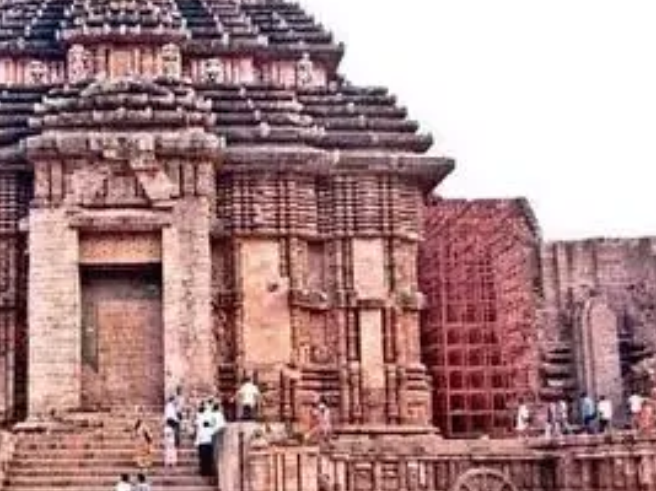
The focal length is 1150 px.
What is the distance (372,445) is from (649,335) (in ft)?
41.4

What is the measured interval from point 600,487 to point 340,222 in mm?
9744

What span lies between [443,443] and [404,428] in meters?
2.96

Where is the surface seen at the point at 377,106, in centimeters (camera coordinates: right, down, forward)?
(129, -376, 3190)

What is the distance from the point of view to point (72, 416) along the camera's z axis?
81.1ft

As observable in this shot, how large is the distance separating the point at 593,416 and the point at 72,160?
48.4 feet

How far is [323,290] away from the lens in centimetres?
2897

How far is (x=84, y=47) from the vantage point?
101 feet

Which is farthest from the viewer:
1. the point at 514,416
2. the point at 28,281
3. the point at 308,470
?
the point at 514,416

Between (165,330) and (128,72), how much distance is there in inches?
322

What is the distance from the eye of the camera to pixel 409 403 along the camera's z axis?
28.5 metres

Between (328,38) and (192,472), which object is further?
(328,38)

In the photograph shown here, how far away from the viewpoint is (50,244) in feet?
86.1

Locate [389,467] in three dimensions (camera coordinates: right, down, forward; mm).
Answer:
(1248, 4587, 23989)

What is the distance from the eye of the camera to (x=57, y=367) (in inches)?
1010

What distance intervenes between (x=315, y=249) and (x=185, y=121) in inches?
182

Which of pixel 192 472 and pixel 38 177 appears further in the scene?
pixel 38 177

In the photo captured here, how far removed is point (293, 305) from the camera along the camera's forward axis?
28.5 metres

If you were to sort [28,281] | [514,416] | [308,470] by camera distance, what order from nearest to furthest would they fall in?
[308,470], [28,281], [514,416]

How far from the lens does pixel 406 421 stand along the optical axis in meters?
28.4

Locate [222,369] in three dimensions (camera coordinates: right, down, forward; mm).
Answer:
(-2537, 2982, 27571)

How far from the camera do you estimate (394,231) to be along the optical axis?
2960 centimetres

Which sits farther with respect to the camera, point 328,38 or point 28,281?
point 328,38
